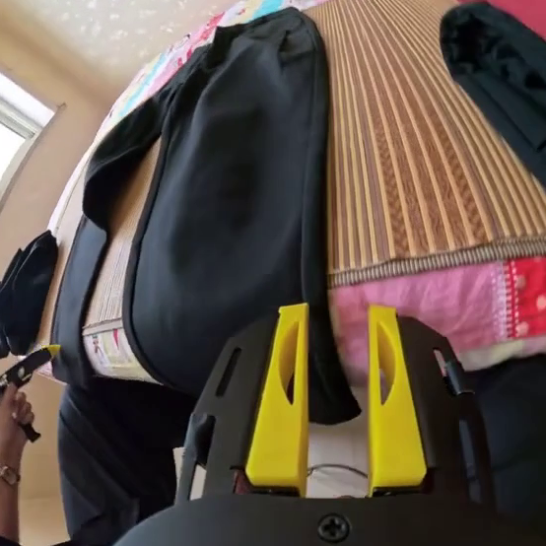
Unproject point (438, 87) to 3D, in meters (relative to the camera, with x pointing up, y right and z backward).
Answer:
(0.177, 0.136, -0.193)

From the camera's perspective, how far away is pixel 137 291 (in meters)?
0.27

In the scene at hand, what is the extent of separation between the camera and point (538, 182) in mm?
118

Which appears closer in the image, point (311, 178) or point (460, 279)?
point (460, 279)

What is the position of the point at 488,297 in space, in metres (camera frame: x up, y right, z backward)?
(-0.010, 0.119, -0.122)

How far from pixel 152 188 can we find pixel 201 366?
0.24 meters

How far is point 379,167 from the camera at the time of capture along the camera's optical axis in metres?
0.18

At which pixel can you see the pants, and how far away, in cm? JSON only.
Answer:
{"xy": [235, 207], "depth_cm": 23.7}

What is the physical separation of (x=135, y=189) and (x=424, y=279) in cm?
41.0

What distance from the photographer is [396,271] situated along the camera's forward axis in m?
0.15

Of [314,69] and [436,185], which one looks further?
[314,69]

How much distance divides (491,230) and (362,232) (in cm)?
7.9

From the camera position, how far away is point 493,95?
0.480 ft

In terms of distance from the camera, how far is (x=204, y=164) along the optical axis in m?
0.28

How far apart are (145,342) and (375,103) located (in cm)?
30.3

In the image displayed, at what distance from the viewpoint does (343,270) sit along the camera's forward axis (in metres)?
0.17

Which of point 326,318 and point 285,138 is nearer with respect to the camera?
point 326,318

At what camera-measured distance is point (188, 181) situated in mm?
274
